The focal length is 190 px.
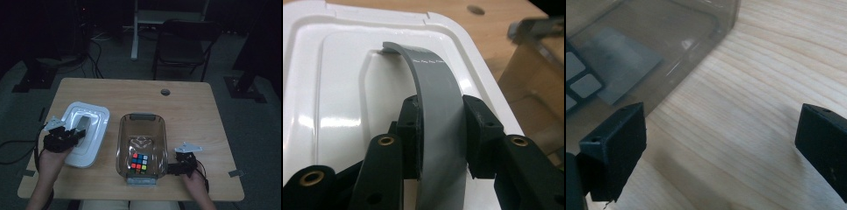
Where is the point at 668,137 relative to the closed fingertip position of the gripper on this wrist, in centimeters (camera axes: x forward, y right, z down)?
(0.1, -2.9, 1.3)

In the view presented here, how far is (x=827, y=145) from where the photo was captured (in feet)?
0.240

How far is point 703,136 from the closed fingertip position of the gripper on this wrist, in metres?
0.014

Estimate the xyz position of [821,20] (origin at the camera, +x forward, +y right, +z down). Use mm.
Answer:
(156, 94, -69)

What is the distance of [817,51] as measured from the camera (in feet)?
0.460

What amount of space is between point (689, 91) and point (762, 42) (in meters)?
0.070

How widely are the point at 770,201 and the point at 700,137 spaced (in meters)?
0.049

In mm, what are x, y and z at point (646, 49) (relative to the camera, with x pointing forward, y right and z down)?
(147, -47, -43)

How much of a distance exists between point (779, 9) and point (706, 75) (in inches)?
3.73

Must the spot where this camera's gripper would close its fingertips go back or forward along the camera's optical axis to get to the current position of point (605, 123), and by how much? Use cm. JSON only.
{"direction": "back", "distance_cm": 4.2}

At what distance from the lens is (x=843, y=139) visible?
66mm

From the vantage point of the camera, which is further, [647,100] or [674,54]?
[674,54]

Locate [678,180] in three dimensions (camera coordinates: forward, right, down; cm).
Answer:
(10.1, -1.5, 4.1)

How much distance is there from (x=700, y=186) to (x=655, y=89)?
0.066 meters

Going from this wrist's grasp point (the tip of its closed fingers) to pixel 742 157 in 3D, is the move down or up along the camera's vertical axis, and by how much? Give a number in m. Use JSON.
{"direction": "down", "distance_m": 0.022}

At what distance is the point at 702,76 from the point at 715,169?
6.5 cm

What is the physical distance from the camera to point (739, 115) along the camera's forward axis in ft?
0.389

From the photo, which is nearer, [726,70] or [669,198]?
[669,198]

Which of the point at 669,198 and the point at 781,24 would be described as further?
the point at 781,24

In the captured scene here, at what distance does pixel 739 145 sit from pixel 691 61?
7.2cm

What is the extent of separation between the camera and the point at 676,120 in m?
0.119

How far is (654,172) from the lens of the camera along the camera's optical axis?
10.4 cm

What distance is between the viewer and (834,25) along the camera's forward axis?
152 mm

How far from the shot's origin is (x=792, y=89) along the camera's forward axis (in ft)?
0.410

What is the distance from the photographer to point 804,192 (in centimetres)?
9.5

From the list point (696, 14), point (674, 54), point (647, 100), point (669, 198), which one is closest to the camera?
point (669, 198)

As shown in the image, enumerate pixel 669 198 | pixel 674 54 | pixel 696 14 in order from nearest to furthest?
pixel 669 198
pixel 674 54
pixel 696 14
